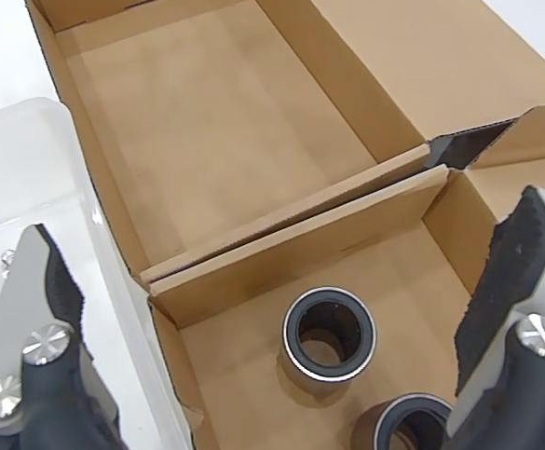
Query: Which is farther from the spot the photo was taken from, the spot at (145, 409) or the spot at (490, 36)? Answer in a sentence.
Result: Of the pair the spot at (145, 409) and the spot at (490, 36), the one farther out is the spot at (490, 36).
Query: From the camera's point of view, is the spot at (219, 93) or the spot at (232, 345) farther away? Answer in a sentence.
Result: Between the spot at (232, 345) and the spot at (219, 93), the more distant from the lens is the spot at (219, 93).
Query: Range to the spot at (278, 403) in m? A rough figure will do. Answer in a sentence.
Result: The estimated depth of the spot at (278, 403) from the camera is 0.30 m.
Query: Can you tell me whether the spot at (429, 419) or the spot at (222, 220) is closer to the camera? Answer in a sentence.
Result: In the depth comparison of the spot at (429, 419) and the spot at (222, 220), the closer one is the spot at (429, 419).
